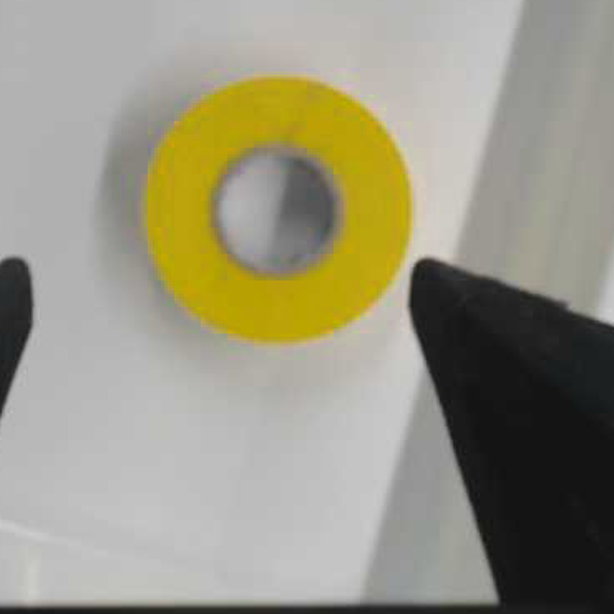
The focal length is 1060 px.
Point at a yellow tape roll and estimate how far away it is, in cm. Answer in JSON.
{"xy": [296, 113], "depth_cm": 28.7}
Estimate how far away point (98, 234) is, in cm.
31.5
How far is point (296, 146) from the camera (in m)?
0.288
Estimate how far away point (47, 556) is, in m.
0.320
